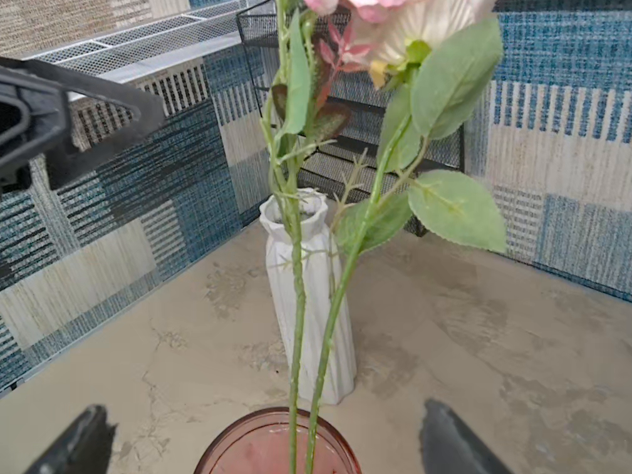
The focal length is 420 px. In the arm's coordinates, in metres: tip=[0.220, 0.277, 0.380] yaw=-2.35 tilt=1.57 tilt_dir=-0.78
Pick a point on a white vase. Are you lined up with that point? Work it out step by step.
White vase: pixel (321, 256)
Spot straight below the gripper: below the picture
Error right in the picture ≈ 0.029 m
Error up in the picture ≈ 0.283 m
Picture right, in the arm's axes = (cos(yaw), sin(yaw)) = (cos(-2.35), sin(-2.35)) = (-0.703, -0.711)
Picture up, in the arm's axes = (-sin(yaw), cos(yaw)) = (0.711, -0.703)
Move = error right × picture right + error up × picture up = 0.029 × (-0.703, -0.711) + 0.283 × (0.711, -0.703) = (0.181, -0.220) m
New position = tip + move = (0.220, 0.277) + (0.181, -0.220) = (0.401, 0.057) m
Distance to move = √(0.181² + (-0.220)²) = 0.285 m
Lined up (within 0.02 m)? 0.285 ≥ 0.02, so no
